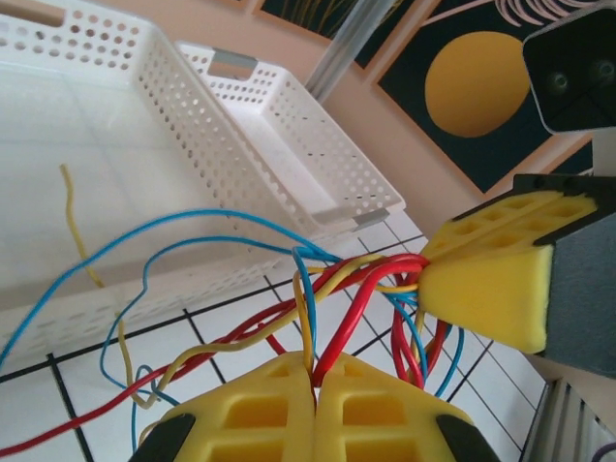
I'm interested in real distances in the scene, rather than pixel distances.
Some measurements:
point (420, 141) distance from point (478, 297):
0.672 m
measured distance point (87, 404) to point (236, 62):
0.444 m
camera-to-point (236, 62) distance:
0.520 m
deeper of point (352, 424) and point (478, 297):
point (478, 297)
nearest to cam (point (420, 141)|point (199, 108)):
point (199, 108)
